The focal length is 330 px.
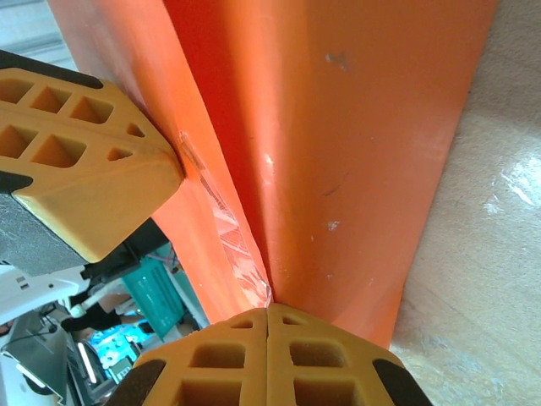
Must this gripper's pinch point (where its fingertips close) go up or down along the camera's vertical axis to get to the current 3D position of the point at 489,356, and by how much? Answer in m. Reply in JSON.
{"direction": "down", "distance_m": 0.030}

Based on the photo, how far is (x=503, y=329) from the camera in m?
0.12

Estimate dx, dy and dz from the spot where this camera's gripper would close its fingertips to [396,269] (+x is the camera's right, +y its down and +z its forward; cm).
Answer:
(5.0, -0.7, 3.6)

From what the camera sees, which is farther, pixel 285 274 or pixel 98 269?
pixel 98 269

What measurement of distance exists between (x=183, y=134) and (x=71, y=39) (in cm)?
9.5

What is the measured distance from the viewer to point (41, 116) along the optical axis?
9.3 cm

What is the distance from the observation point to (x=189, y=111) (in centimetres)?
7.2

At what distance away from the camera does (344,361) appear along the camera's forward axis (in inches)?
2.62

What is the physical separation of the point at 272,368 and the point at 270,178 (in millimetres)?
36

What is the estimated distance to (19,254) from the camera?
100 millimetres

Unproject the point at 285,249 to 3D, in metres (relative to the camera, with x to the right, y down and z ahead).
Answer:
(0.004, 0.011, 0.077)

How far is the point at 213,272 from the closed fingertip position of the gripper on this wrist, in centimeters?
4.9

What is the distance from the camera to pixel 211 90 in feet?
0.20

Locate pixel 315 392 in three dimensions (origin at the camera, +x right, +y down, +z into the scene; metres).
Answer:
(0.009, 0.035, 0.060)

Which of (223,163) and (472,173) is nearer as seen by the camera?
(223,163)

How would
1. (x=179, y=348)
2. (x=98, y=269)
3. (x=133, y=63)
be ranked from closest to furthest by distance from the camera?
(x=179, y=348) → (x=133, y=63) → (x=98, y=269)

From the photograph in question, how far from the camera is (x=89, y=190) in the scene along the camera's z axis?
87 mm

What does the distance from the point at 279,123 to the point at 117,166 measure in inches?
2.08

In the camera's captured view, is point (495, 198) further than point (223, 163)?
Yes

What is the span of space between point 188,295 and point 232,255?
2.518 feet

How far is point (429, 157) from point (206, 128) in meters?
0.07

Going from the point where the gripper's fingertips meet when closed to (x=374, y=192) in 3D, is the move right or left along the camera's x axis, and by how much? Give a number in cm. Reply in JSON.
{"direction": "right", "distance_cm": 2.7}

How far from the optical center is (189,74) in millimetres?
63

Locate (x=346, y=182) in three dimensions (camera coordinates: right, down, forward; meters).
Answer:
(0.018, -0.004, 0.076)

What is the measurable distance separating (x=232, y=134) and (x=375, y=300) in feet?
0.32

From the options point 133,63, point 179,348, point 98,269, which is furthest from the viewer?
point 98,269

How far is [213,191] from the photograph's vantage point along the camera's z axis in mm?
86
